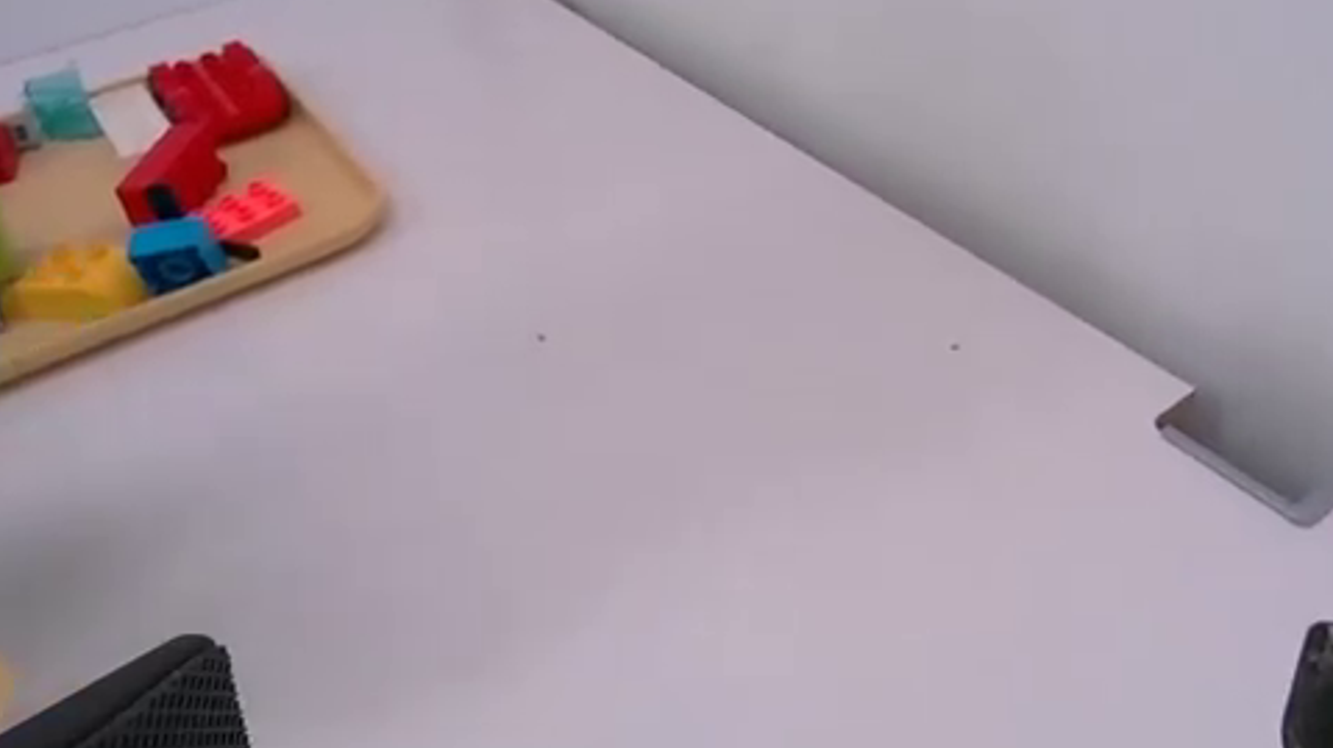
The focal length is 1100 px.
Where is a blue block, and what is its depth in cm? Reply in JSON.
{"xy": [176, 251], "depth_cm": 48.3}
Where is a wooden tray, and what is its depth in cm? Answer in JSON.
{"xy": [59, 201], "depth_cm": 58.1}
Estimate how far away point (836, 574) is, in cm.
36.2
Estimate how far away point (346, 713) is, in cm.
33.1
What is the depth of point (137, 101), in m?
0.650
